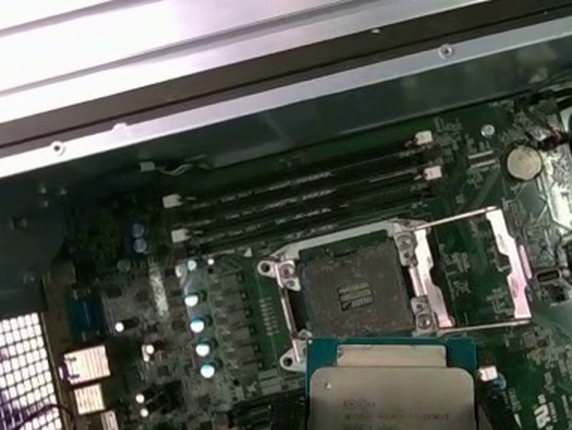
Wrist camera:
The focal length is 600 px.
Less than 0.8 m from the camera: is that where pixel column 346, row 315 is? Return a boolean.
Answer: true
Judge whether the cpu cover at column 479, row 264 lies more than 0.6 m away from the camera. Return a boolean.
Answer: false
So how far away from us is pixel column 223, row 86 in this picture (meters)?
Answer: 0.204
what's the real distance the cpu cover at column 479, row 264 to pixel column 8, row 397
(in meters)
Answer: 0.249
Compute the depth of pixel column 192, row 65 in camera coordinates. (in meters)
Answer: 0.382
